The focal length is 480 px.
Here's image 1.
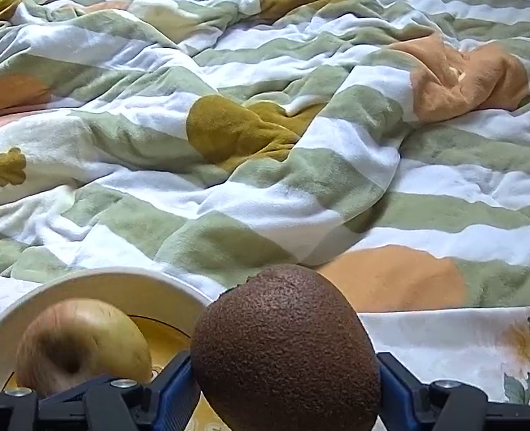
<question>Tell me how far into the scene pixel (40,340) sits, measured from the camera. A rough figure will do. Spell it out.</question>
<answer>two hundred eight millimetres</answer>
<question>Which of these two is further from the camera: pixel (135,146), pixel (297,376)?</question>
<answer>pixel (135,146)</answer>
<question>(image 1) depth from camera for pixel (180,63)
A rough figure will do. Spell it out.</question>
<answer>seven hundred forty millimetres</answer>
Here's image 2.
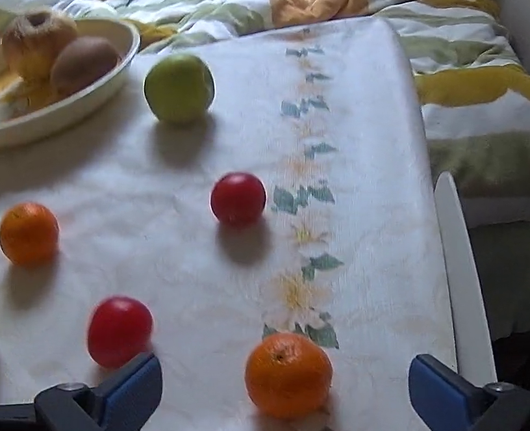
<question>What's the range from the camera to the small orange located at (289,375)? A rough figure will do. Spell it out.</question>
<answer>one hundred seventy-seven millimetres</answer>
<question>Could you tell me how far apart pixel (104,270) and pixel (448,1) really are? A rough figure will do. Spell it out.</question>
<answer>nine hundred eighty-one millimetres</answer>
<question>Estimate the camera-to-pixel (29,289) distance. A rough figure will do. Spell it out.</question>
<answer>two hundred forty-two millimetres</answer>
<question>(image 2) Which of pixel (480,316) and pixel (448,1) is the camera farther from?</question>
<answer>pixel (448,1)</answer>
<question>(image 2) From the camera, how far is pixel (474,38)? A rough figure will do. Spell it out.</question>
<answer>seven hundred eighty-two millimetres</answer>
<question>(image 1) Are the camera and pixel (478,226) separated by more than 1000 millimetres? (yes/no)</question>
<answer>no</answer>
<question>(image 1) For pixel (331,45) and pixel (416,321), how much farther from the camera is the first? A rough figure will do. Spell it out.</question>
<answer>five hundred three millimetres</answer>
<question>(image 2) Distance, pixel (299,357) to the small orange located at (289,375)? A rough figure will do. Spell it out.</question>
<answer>eight millimetres</answer>
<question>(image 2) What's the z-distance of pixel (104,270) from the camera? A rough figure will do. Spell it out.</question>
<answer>two hundred fifty millimetres</answer>
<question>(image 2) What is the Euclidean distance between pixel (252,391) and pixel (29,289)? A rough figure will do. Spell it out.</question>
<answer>one hundred forty-two millimetres</answer>
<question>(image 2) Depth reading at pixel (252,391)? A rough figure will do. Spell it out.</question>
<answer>one hundred eighty-four millimetres</answer>
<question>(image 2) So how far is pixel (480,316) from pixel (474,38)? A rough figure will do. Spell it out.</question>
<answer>seven hundred sixty-five millimetres</answer>
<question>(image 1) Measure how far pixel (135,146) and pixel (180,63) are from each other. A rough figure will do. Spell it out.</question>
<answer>one hundred seventy-eight millimetres</answer>
